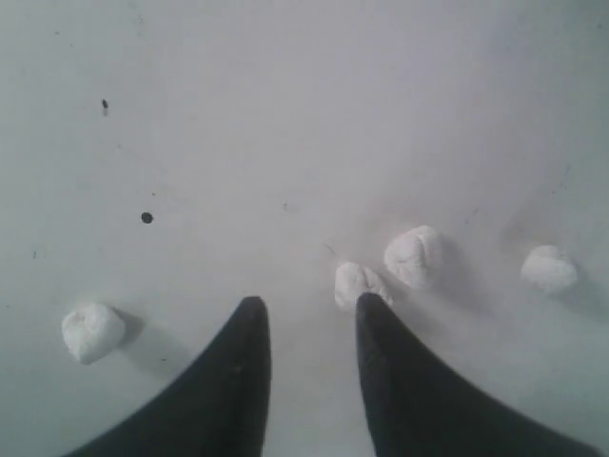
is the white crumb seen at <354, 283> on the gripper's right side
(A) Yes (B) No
(A) Yes

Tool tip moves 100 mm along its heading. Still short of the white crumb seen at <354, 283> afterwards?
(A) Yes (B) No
(B) No

